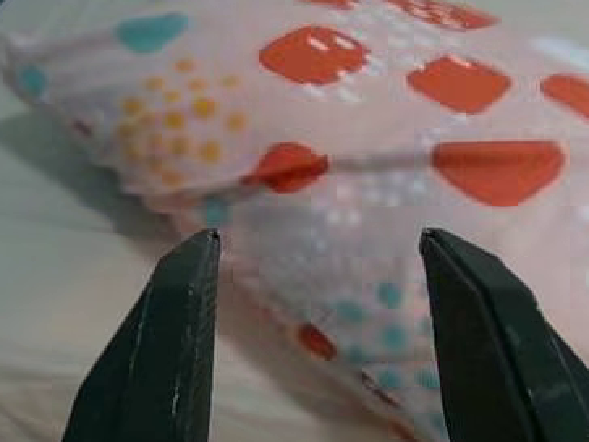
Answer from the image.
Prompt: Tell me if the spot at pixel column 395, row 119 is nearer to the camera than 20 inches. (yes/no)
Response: yes

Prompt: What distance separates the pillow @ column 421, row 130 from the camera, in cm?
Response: 39.3 centimetres

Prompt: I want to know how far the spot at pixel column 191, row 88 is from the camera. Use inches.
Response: 17.9 inches

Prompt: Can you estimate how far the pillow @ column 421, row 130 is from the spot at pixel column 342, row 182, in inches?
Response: 2.3 inches

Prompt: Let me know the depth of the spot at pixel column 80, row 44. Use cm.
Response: 51.6 centimetres

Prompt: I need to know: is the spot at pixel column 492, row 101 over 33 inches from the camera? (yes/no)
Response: no

